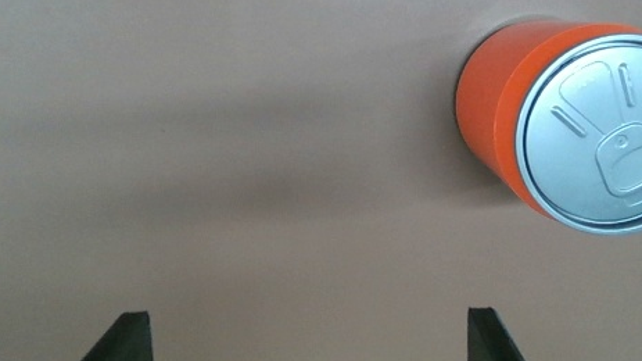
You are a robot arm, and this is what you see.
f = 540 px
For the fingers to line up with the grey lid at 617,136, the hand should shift 23.0 cm to the right.
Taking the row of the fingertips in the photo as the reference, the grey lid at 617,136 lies above it.
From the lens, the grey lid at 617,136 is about 42.6 cm away.
